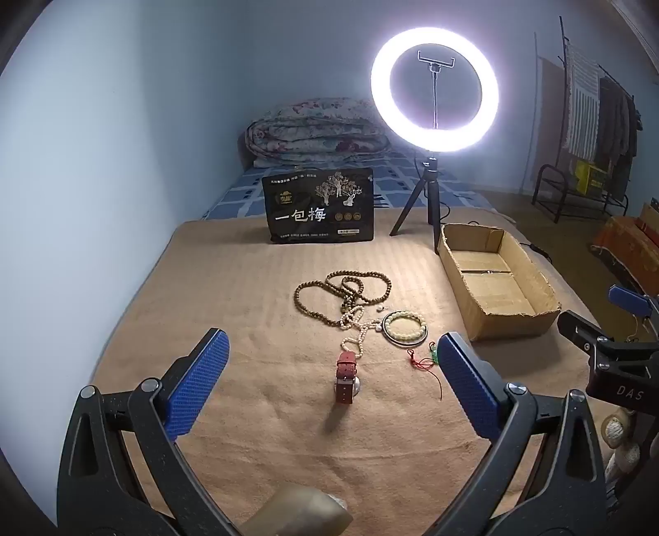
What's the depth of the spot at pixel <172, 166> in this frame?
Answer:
22.6 inches
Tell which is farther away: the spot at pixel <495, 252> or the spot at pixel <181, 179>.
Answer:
The spot at pixel <181, 179>
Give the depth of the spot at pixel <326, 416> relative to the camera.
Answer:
10.1 inches
